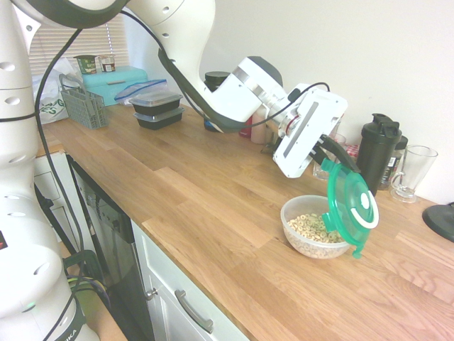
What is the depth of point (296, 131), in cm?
60.5
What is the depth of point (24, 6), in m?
0.292
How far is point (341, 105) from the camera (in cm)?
53.3
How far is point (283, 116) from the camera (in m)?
0.597
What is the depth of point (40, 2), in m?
0.256
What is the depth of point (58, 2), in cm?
25.1
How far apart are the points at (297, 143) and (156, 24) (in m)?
0.358
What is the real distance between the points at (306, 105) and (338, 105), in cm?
6.7
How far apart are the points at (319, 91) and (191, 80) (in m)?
0.250
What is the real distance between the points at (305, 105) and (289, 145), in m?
0.096
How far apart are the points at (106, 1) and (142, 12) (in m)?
0.124
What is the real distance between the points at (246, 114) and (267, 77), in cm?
8.4
